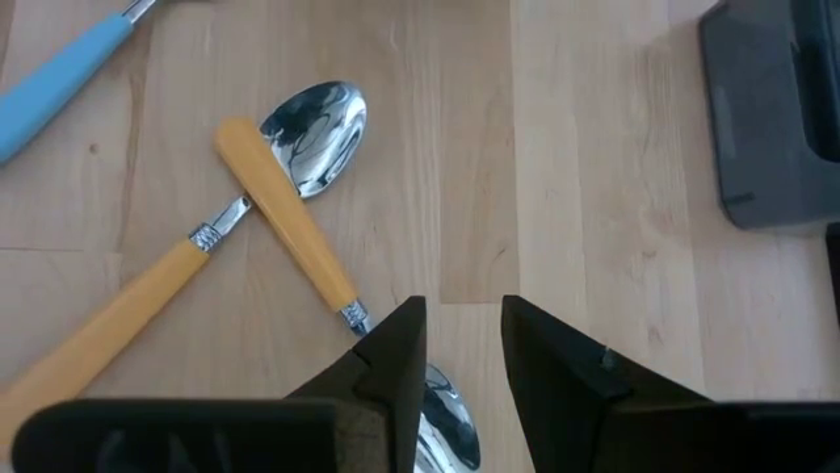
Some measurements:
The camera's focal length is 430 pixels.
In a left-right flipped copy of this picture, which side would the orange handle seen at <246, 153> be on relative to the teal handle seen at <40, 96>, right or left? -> left
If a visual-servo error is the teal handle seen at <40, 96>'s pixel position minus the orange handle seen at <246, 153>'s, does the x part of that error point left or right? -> left
